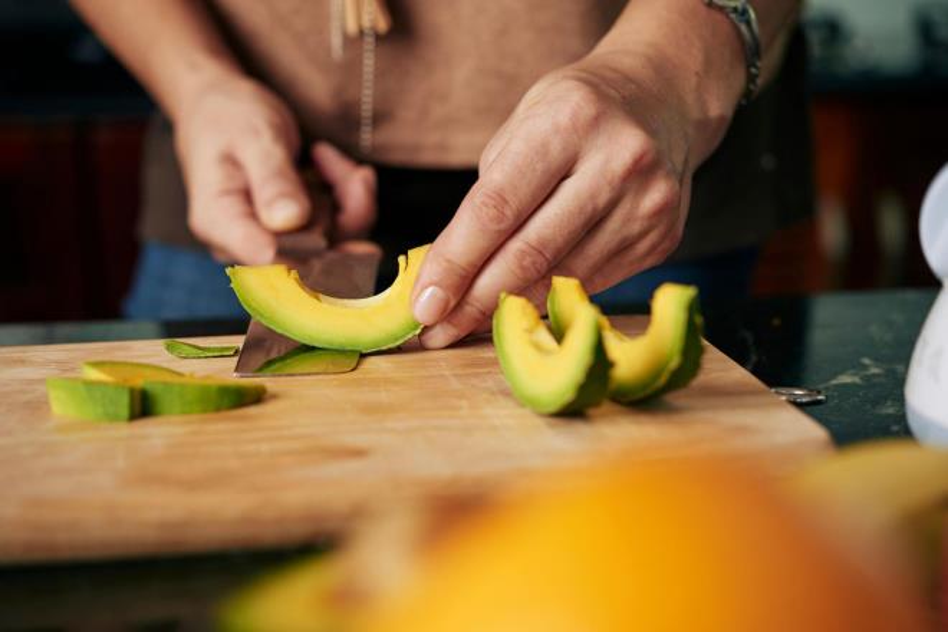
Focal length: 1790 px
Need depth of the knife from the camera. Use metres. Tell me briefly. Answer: Maybe 0.922 m.
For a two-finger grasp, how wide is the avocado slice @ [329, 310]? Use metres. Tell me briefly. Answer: It's about 0.025 m across.
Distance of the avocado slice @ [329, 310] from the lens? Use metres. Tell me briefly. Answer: Roughly 0.862 m from the viewpoint.
